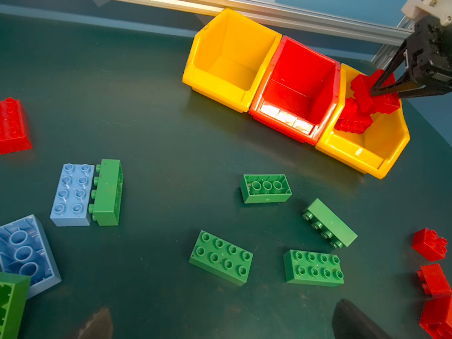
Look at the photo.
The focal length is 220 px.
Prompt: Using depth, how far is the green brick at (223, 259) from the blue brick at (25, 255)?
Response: Approx. 18.4 centimeters.

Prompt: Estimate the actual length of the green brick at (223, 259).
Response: Approx. 6.2 centimeters.

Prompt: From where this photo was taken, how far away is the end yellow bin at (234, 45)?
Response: Approx. 44.2 centimeters.

